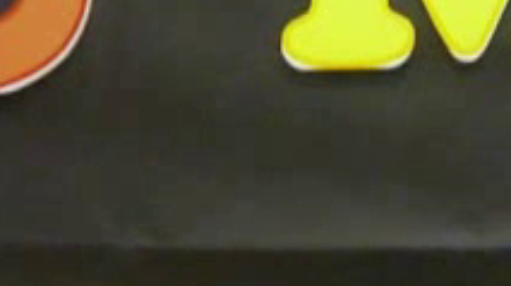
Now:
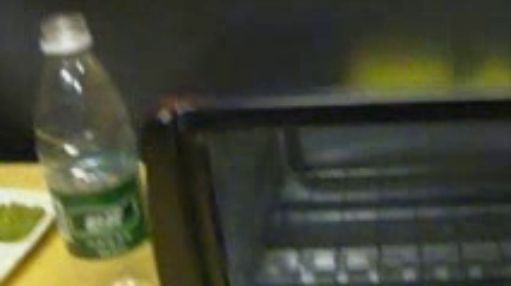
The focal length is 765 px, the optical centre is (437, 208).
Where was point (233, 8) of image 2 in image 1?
[166, 279]
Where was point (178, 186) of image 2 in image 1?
out of view
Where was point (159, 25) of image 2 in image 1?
out of view
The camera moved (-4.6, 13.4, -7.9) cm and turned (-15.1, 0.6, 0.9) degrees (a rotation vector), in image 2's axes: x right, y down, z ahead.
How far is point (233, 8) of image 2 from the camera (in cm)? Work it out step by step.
Match in image 1: (166, 279)
Lens distortion: too large to triangulate
Depth ≈ 73.7 cm
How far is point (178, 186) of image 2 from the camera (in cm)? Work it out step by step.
Match in image 1: out of view, so can't triangulate
Depth ≈ 34.5 cm
